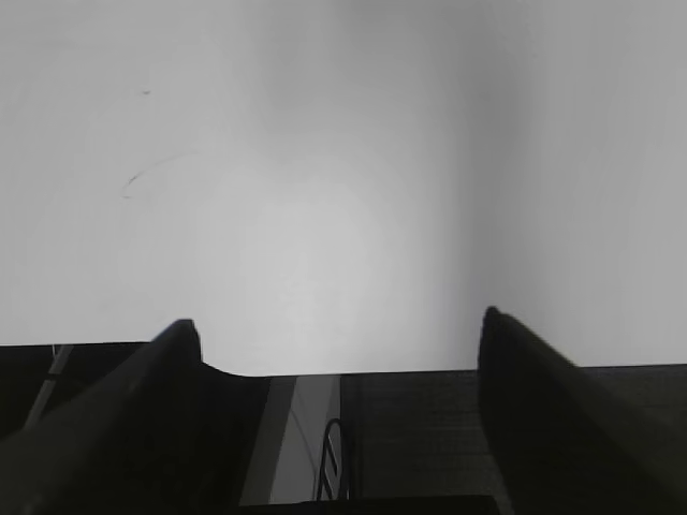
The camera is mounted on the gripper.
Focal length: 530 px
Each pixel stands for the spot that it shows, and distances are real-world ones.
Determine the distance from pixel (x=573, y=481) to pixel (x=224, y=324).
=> I get 25.0 cm.
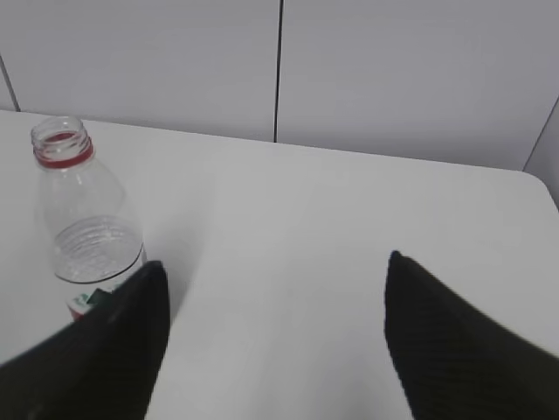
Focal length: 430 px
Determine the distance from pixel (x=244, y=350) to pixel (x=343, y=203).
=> I get 23.3 cm.
